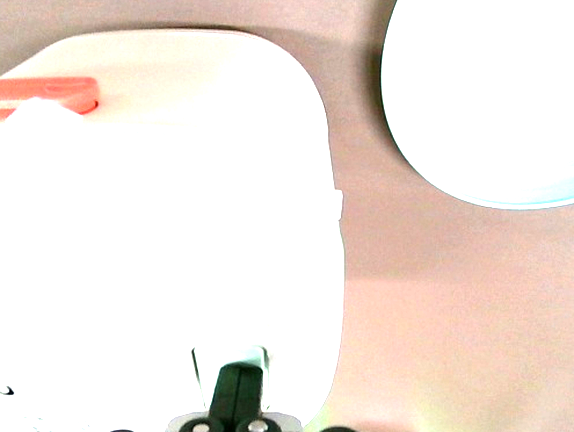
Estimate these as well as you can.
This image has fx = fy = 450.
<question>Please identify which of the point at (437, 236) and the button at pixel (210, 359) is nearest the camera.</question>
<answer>button at pixel (210, 359)</answer>
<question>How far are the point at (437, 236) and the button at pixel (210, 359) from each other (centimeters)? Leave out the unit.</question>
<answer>24</answer>
